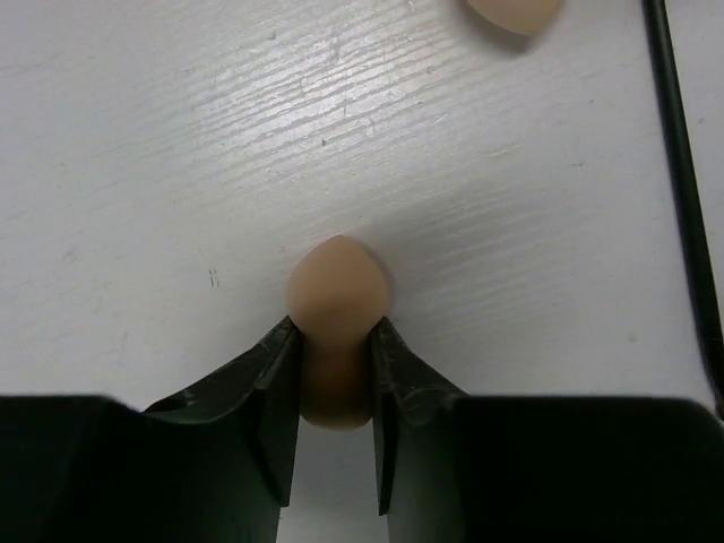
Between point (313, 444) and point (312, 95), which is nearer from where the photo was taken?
point (312, 95)

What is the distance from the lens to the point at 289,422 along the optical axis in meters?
0.11

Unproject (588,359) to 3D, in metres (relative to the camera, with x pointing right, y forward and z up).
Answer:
(0.082, 0.153, -0.029)

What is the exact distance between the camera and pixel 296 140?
13.8 cm

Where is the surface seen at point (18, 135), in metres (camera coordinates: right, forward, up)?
(-0.106, 0.139, 0.044)

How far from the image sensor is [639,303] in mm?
149

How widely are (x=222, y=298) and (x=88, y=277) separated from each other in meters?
0.05

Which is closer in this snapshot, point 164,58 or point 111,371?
point 164,58

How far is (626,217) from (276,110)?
0.383ft

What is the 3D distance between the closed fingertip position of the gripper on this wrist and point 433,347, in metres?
0.03

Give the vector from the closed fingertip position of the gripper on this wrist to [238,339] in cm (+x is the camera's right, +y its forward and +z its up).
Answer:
(-3.4, 0.3, -0.5)

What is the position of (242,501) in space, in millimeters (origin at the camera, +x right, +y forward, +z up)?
(-18, 71, -36)

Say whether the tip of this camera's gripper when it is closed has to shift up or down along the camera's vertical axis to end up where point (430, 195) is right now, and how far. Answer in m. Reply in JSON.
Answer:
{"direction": "up", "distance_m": 0.042}

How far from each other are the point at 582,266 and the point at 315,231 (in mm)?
89

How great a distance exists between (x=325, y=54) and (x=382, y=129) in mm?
28

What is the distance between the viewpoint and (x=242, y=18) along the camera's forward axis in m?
0.13

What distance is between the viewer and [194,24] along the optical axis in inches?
5.17

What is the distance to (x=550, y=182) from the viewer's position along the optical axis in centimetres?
14.0

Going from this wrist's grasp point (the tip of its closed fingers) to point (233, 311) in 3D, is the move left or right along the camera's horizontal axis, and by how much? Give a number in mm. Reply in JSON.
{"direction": "left", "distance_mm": 35}

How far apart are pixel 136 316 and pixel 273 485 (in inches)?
3.50

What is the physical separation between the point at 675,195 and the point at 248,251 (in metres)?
0.14

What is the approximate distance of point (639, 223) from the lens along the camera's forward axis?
0.468ft

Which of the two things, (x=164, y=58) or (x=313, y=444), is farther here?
(x=313, y=444)

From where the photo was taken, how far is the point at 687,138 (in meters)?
0.14

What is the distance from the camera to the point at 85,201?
14.3 centimetres
